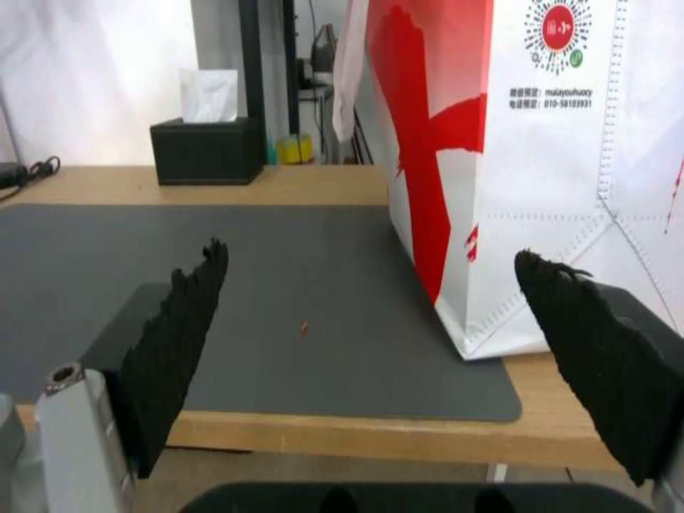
Input: What depth does the camera see the small red crumb located at (304, 328) at? Measure in millimeters. No need to be exact. Spell it out.
Output: Three hundred forty-seven millimetres
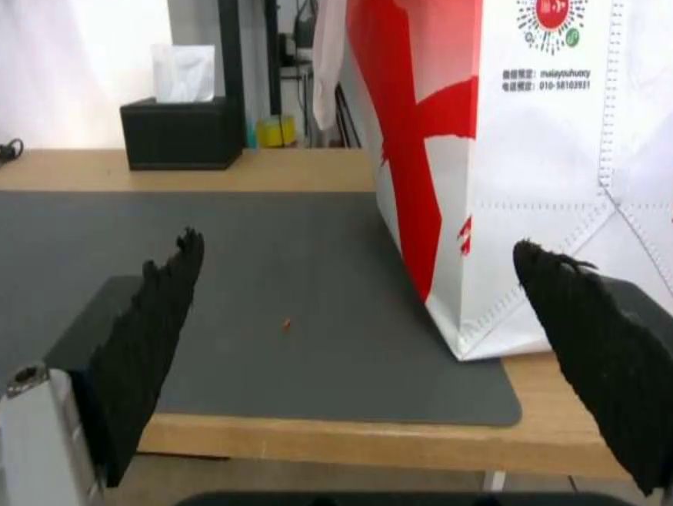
Input: What depth does the camera see pixel (121, 83) at? Measure in millimeters. No need to be exact. Spell it out.
Output: Eight hundred fifty-three millimetres
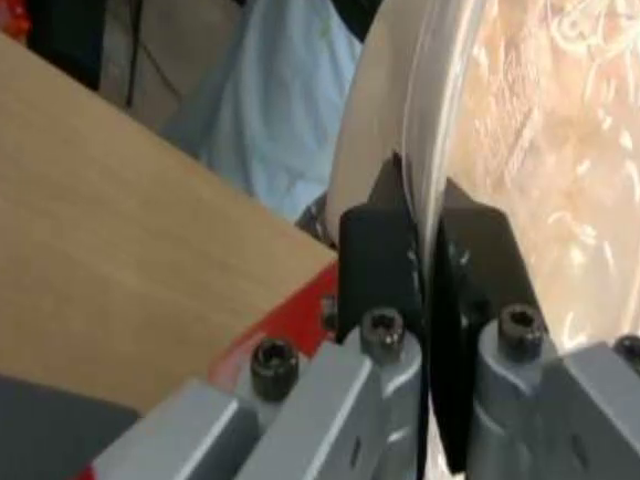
Input: What depth does the camera see the bowl located at (567, 76) at? Measure in millimeters. No need to be exact. Spell it out.
Output: One hundred seventy-eight millimetres
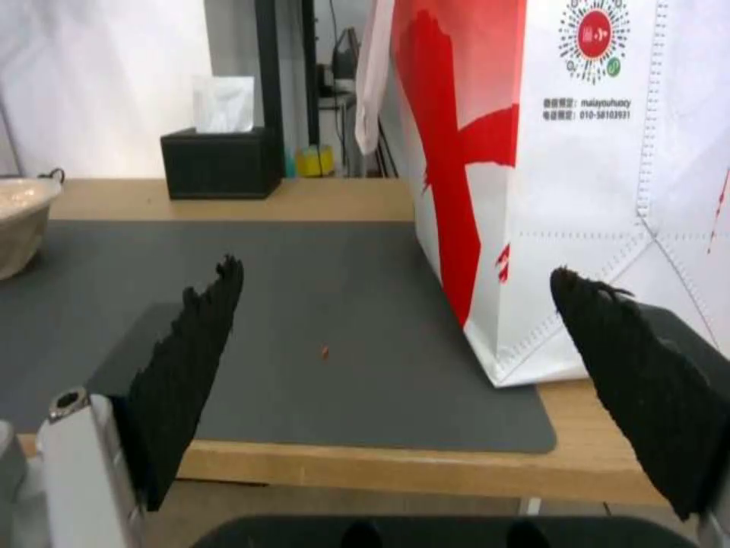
Input: What depth does the camera see the black tissue box located at (220, 160) at? Measure in millimeters. No need to be exact. Spell it out.
Output: Seven hundred sixteen millimetres
